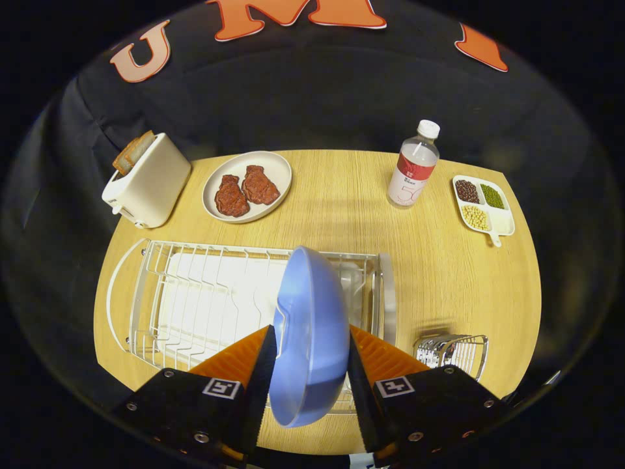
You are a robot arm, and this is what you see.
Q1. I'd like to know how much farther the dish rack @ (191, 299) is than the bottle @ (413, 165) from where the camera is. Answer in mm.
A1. 47 mm.

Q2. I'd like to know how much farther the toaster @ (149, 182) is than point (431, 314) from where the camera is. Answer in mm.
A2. 50 mm.

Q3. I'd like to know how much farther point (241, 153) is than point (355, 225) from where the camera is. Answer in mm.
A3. 247 mm.

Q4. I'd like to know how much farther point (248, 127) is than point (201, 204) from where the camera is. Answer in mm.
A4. 88 mm.

